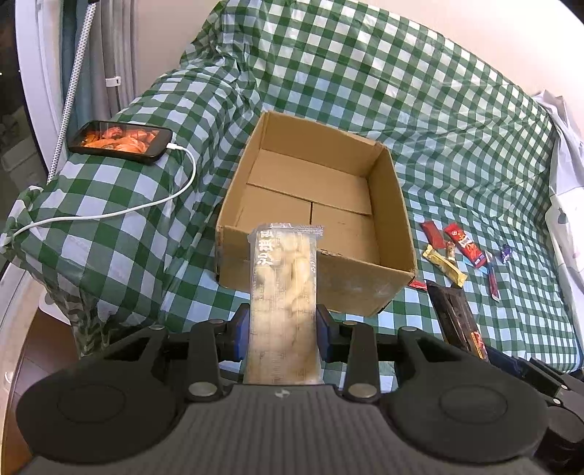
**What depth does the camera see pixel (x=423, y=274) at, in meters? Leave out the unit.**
0.512

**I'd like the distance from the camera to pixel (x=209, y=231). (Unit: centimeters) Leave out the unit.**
46.0

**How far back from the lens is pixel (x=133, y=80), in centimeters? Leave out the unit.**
76.7

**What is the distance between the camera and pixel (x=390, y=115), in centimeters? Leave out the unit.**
63.9

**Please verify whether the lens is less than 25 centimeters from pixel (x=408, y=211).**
No.

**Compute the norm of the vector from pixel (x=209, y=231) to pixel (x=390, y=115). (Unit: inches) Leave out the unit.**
22.1

